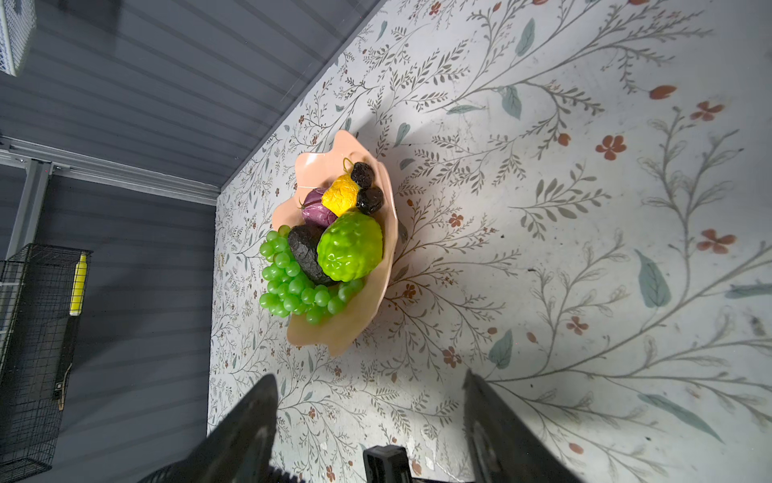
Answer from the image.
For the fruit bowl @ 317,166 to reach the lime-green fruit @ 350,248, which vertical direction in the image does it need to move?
Down.
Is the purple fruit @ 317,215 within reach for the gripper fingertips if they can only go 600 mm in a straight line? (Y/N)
Y.
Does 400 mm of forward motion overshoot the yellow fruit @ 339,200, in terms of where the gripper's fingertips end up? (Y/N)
Y.
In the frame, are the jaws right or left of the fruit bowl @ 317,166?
Right.
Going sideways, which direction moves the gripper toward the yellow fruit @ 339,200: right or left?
Left.
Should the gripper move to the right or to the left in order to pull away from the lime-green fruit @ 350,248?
Right.
